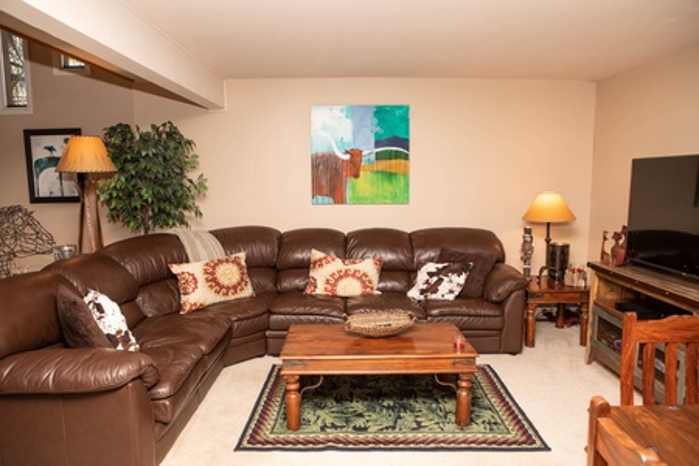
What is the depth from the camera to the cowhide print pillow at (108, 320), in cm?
253.1
